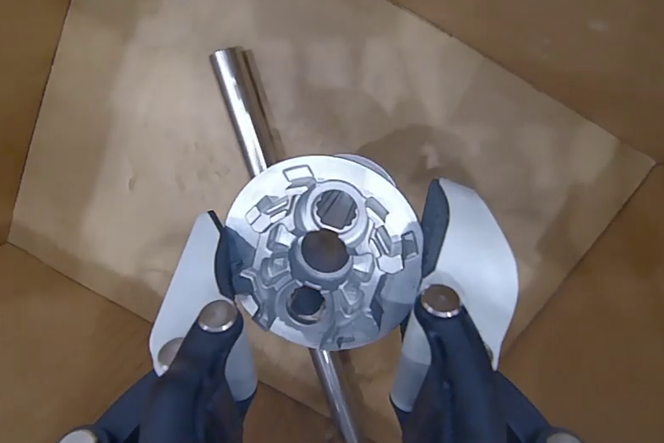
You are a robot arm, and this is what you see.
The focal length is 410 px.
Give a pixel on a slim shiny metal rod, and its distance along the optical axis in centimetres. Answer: (244,112), 18.9 centimeters
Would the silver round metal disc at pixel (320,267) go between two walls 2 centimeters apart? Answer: No.
